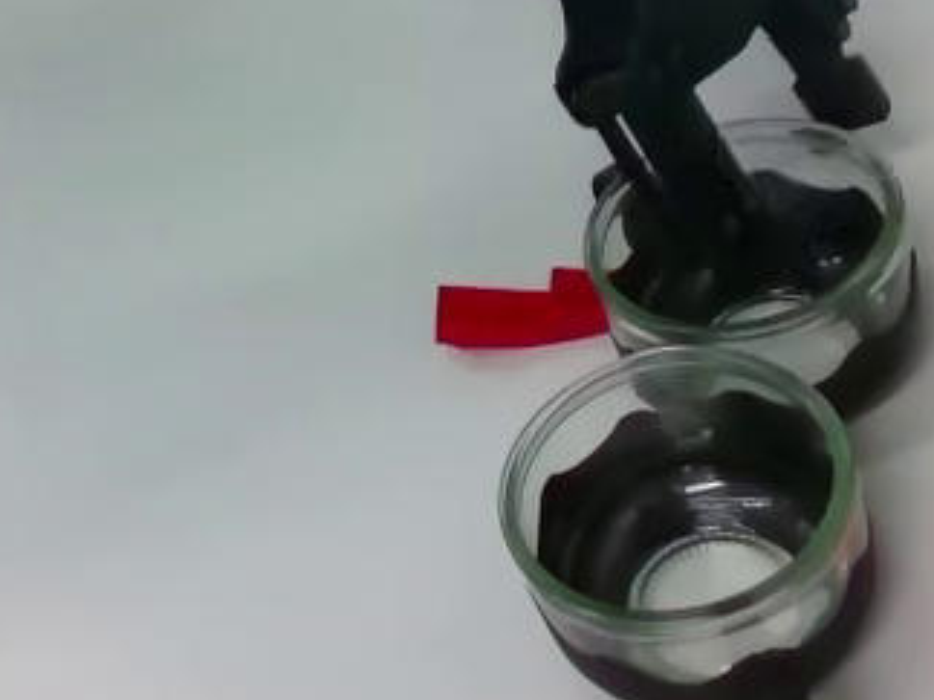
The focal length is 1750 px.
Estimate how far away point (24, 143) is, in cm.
66.9
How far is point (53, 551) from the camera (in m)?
0.51
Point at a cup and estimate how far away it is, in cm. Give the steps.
Pixel: (686, 525)
Opposite edges: (522, 437), (863, 621)
Size in the image = sqrt((863 - 522)**2 + (621 - 437)**2) = 387 px
Physical size ~ 8.5 cm
Depth = focal length * physical size / size in the image = 1750 * 8.5 / 387 = 38.4 cm
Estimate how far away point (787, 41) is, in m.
0.45
